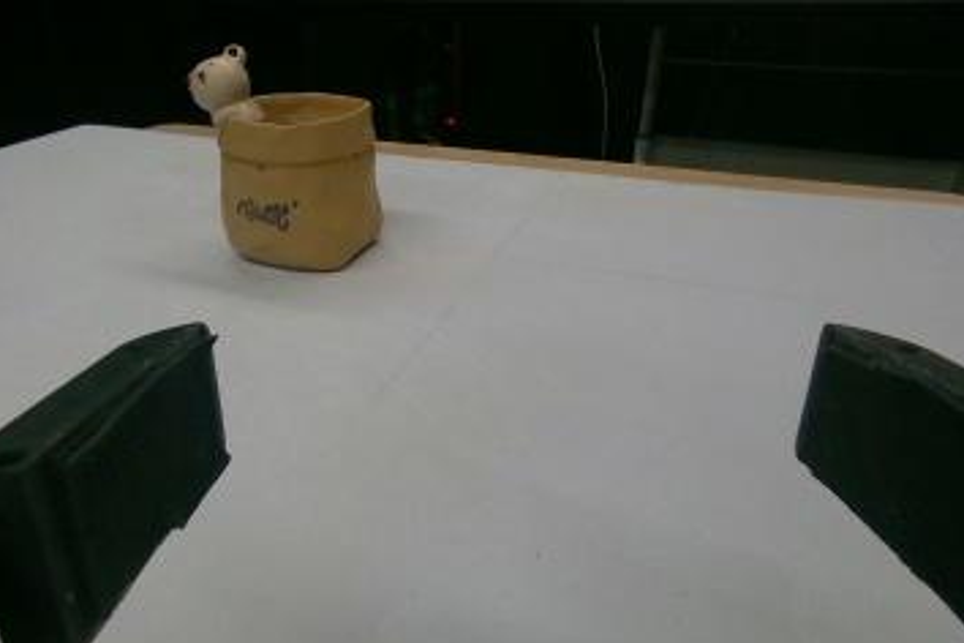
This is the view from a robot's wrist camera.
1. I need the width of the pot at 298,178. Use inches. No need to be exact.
Roughly 3 inches.
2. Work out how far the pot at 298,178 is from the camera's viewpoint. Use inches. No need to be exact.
Roughly 11 inches.
